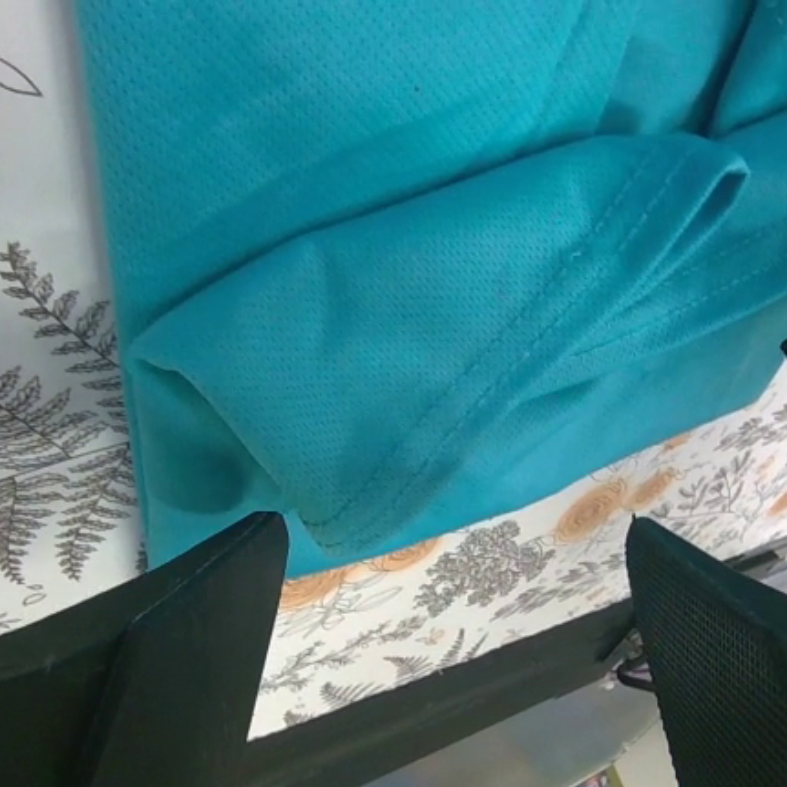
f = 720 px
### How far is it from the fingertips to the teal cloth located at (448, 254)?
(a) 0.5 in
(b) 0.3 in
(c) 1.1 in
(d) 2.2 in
(d) 2.2 in

